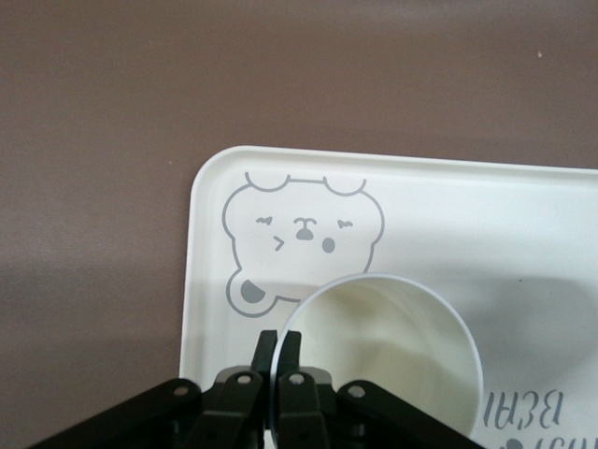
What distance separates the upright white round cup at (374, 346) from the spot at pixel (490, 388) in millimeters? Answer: 87 millimeters
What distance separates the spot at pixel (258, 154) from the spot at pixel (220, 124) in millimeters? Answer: 34 millimeters
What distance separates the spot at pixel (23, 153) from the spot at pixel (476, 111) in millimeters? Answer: 298 millimeters
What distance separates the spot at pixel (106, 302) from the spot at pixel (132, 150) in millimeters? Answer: 95 millimeters
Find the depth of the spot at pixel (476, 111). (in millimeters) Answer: 253 millimeters
